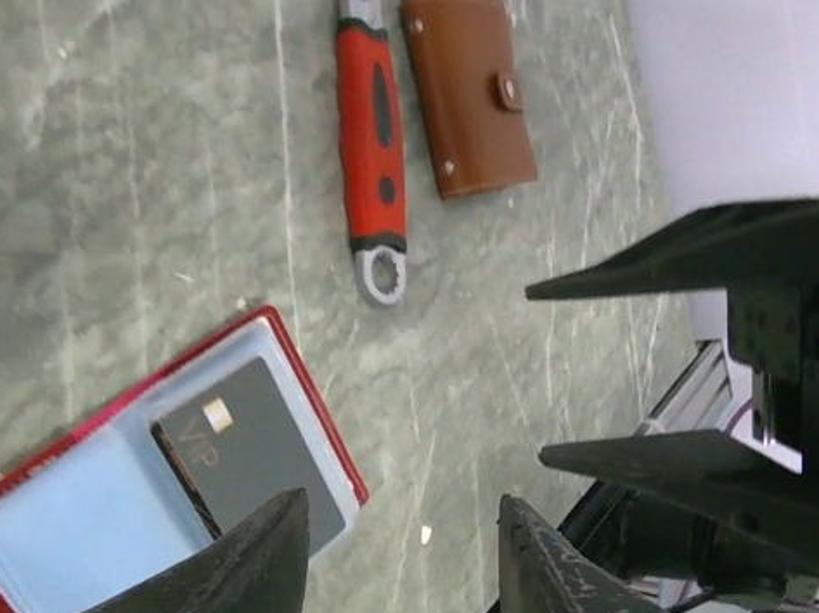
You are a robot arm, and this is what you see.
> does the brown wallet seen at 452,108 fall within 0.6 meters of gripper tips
yes
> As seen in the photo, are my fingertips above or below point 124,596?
In the photo, the fingertips are above point 124,596.
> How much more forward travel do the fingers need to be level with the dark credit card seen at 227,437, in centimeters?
9.3 centimeters or so.
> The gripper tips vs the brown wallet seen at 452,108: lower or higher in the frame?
The gripper tips are lower in the frame.
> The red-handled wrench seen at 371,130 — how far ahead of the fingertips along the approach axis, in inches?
Looks like 9.8 inches.
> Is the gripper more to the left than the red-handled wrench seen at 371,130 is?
no
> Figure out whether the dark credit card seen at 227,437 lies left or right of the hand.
Hmm, left.
